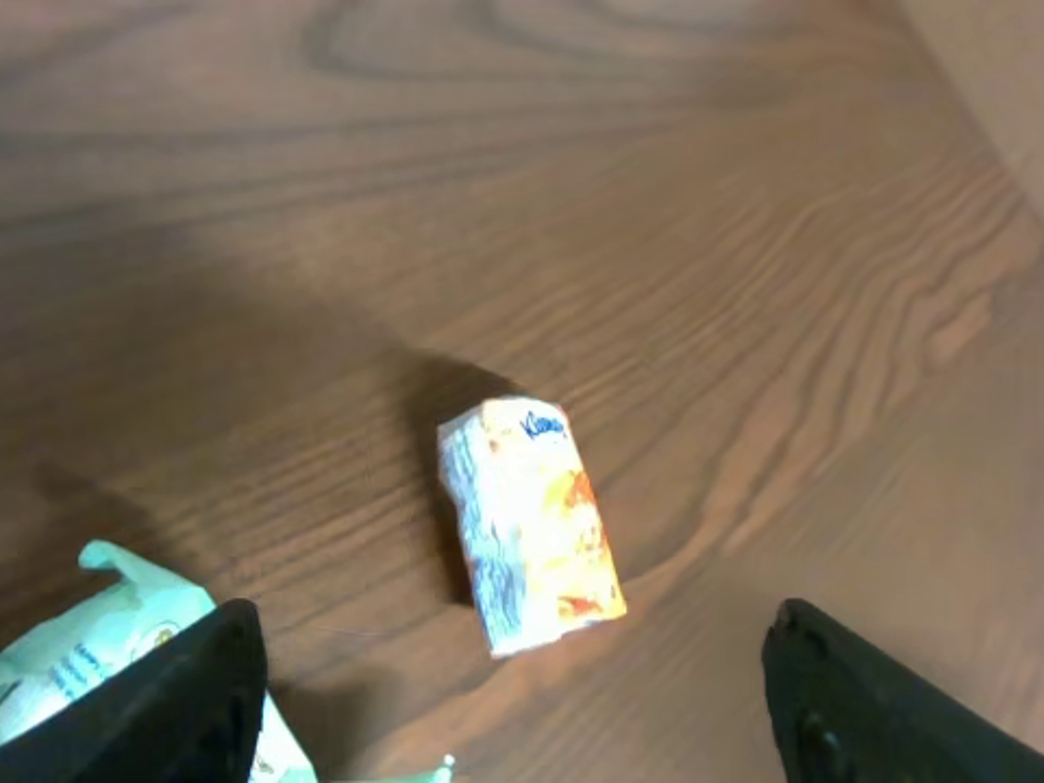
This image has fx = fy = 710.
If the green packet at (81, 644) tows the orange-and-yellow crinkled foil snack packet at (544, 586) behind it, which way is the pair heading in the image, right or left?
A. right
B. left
B
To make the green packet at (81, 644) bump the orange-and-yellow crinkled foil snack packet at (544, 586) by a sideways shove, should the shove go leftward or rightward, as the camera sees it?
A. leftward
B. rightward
B
